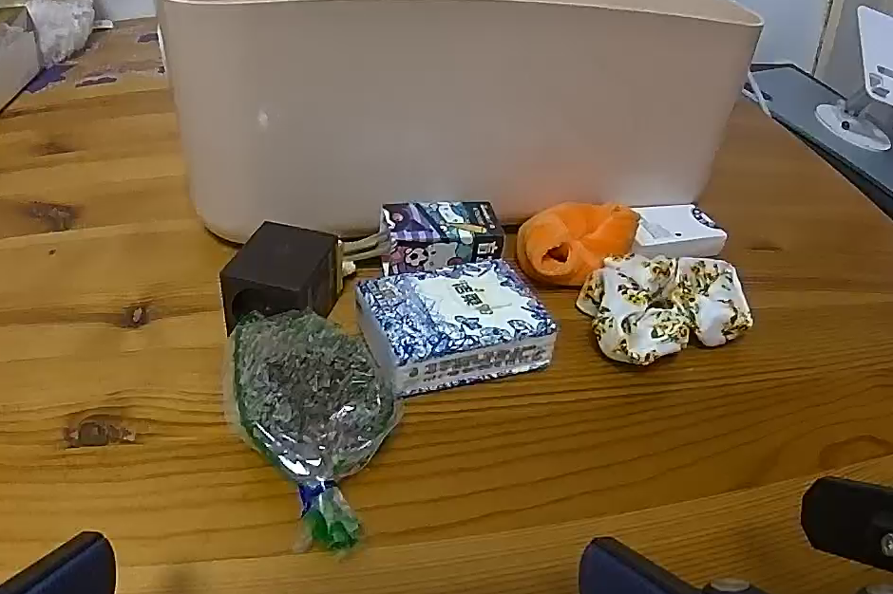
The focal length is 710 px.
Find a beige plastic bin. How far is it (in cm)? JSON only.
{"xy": [445, 84], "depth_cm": 25.9}
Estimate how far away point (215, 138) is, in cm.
26.9
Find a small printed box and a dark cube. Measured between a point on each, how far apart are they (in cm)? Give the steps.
Small printed box: at (442, 234), depth ≈ 28.7 cm
Dark cube: at (278, 274), depth ≈ 25.0 cm
Gap across the image ≈ 6.7 cm
Depth gap = 28.7 - 25.0 = 3.7 cm
Distance = sqrt(gap across the image^2 + depth gap^2) = sqrt(6.7^2 + 3.7^2) = 7.7 cm
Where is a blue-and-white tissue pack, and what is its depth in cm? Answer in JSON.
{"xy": [459, 322], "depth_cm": 24.6}
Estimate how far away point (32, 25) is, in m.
0.486
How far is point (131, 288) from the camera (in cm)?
29.4
